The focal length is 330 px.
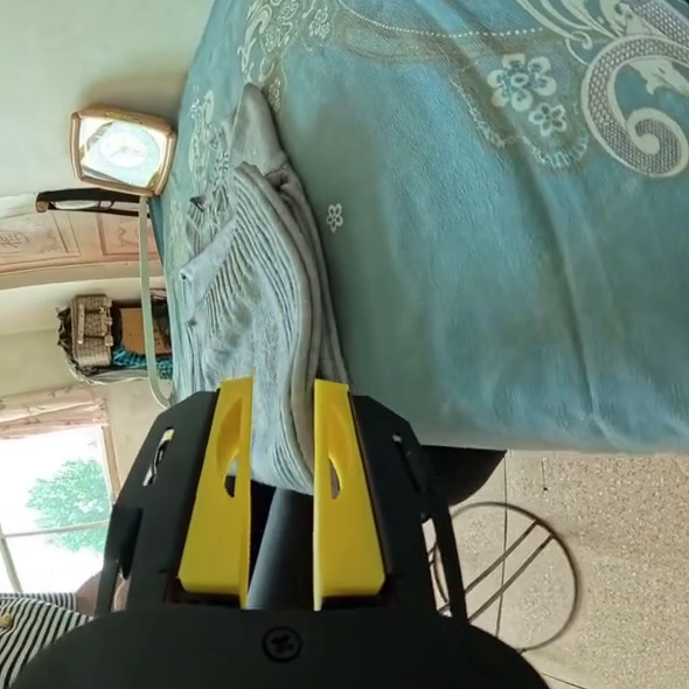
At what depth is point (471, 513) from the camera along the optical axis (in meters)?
0.782

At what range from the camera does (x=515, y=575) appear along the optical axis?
634mm

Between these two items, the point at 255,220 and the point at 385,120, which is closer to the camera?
the point at 385,120

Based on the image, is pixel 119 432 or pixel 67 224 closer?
pixel 67 224

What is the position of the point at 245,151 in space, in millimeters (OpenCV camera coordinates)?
(-109, -239, 358)

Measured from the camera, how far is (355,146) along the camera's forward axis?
229 millimetres

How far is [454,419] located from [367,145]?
19.2cm

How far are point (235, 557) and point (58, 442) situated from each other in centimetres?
356.1

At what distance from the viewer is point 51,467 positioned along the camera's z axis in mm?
2182

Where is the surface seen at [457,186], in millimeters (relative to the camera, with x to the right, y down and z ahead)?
(62, -84, 164)

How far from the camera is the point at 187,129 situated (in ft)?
2.355

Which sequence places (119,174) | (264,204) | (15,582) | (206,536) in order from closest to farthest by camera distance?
(206,536) < (264,204) < (119,174) < (15,582)

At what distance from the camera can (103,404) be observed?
92.64 inches

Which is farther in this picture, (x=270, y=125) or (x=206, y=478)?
(x=270, y=125)

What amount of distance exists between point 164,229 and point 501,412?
1.233m

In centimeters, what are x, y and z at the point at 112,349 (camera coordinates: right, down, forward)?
(-167.7, -0.9, 202.0)

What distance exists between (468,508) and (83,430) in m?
3.208

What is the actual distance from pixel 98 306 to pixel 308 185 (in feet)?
7.831

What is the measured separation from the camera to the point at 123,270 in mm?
1883

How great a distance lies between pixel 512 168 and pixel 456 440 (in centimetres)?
15.1

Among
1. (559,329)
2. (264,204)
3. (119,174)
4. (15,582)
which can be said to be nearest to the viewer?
(559,329)

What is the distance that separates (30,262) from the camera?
55.95 inches

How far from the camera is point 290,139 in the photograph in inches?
12.04
